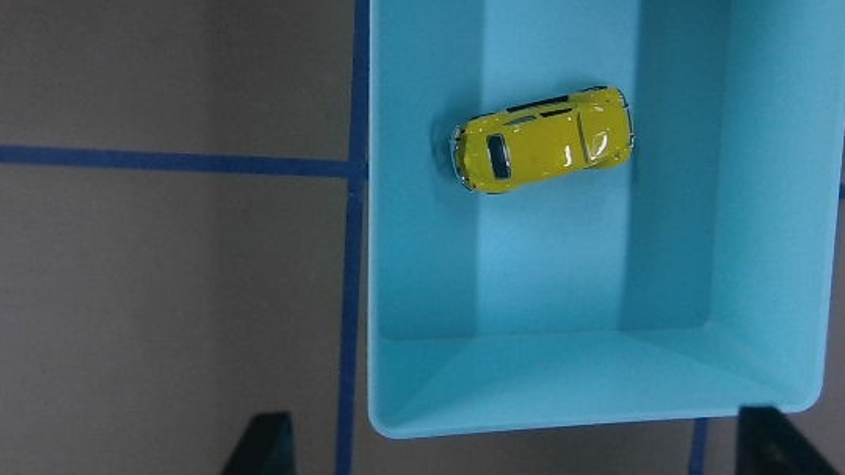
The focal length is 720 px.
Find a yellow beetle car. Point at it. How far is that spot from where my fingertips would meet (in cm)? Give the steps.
Where the fingertips would meet: pixel (511, 428), depth ≈ 16.0 cm
Yellow beetle car: pixel (535, 141), depth ≈ 40.6 cm
Forward = object depth - fingertip depth = 40.6 - 16.0 = 24.6 cm
Right of the fingertips ≈ 3.0 cm
Down from the fingertips ≈ -6.8 cm
Total distance = √(forward² + right² + down²) = √(24.6² + 3.0² + (-6.8)²) = 25.7 cm
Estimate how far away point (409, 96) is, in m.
0.43
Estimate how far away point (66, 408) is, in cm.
42.7
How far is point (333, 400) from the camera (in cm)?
45.1
